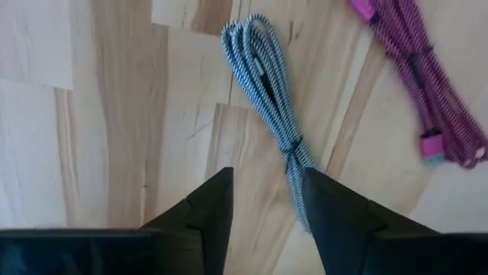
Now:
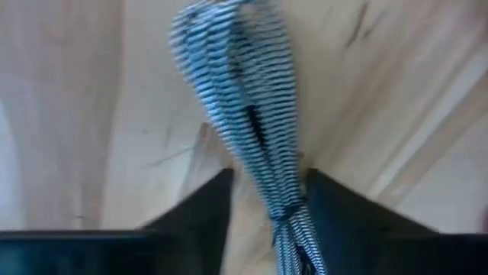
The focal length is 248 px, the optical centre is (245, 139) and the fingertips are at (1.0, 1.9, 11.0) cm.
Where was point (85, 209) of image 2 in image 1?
[147, 179]
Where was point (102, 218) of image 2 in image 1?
[158, 184]
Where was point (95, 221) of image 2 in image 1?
[154, 188]
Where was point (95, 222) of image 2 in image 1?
[154, 188]
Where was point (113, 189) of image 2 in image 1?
[165, 161]
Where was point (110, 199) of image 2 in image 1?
[164, 169]
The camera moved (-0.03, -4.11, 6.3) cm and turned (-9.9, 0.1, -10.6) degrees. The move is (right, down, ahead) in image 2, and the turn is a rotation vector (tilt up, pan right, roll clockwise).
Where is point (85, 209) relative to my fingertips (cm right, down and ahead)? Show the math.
Match in image 1: (147, 179)
Lens distortion: small
Without the rotation = (147, 179) rotated by (9.9, -0.1, 10.6) degrees = (145, 117)
Shift in y = 117 - 209 = -92 px
Pixels from centre = 117 - 139 = -22 px
Depth = (focal length * move down - pixels from centre * move ahead) / shift = (248 * (-4.11) - (-22) * 6.3) / (-92) = (-1019.28 - (-138.6)) / (-92) = -880.68 / (-92) = 9.6 cm
Right of the camera = (x - centre x) * depth / focal length = (85 - 245) * 9.6 / 248 = -6.2 cm
Down from the camera = (y - centre y) * depth / focal length = (209 - 139) * 9.6 / 248 = 2.7 cm
From the fingertips = (right, down, depth) - fingertips = (-6.2, 2.7, 9.6) - (1.0, 1.9, 11.0) = (-7.2, 0.8, -1.4) cm
Between the fingers? no
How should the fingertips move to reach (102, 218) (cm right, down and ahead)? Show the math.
Match in image 1: (158, 184)
Lens distortion: small
Without the rotation = (158, 184) rotated by (9.9, -0.1, 10.6) degrees = (156, 124)
Shift in y = 124 - 218 = -94 px
Pixels from centre = 124 - 139 = -15 px
Depth = (focal length * move down - pixels from centre * move ahead) / shift = (248 * (-4.11) - (-15) * 6.3) / (-94) = (-1019.28 - (-94.5)) / (-94) = -924.78 / (-94) = 9.8 cm
Right of the camera = (x - centre x) * depth / focal length = (102 - 245) * 9.8 / 248 = -5.7 cm
Down from the camera = (y - centre y) * depth / focal length = (218 - 139) * 9.8 / 248 = 3.1 cm
From the fingertips = (right, down, depth) - fingertips = (-5.7, 3.1, 9.8) - (1.0, 1.9, 11.0) = (-6.7, 1.2, -1.2) cm
Between the fingers? no
